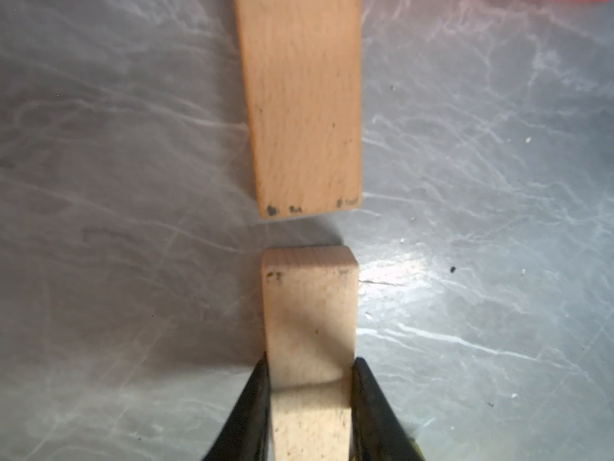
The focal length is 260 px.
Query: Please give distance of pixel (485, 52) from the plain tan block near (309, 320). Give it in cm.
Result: about 9.9 cm
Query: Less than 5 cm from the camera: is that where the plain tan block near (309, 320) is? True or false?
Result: false
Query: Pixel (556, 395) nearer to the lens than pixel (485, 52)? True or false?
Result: false
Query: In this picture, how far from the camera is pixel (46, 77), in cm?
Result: about 6.6 cm
